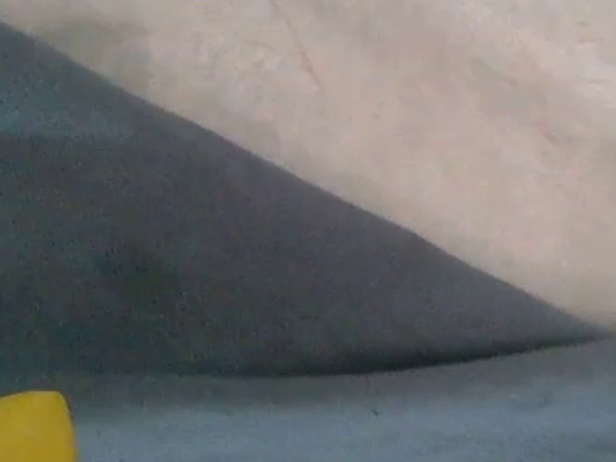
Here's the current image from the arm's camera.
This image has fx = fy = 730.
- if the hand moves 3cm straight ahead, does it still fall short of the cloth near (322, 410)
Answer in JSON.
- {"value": true}
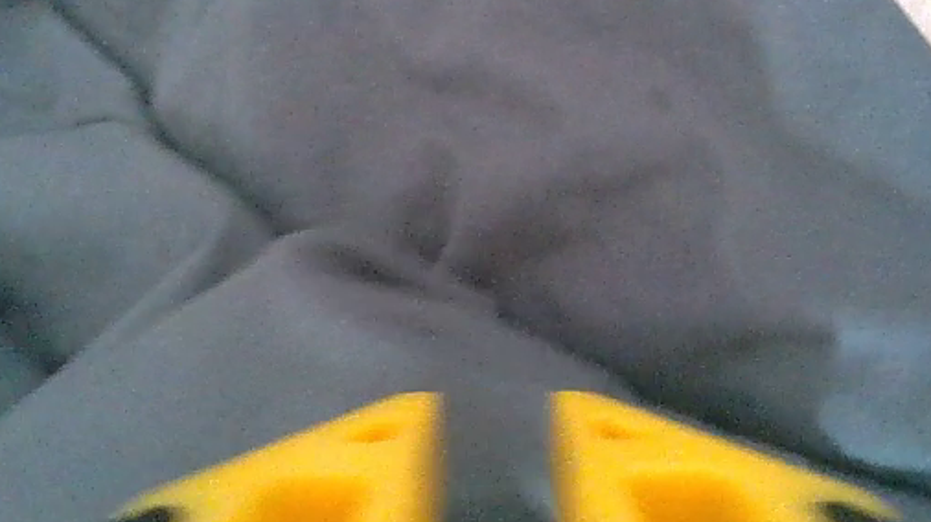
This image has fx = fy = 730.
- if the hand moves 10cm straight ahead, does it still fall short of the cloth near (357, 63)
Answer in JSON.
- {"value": true}
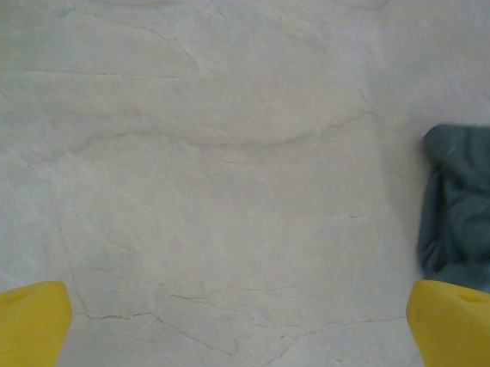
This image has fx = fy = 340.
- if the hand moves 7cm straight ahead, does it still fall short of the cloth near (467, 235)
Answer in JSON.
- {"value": true}
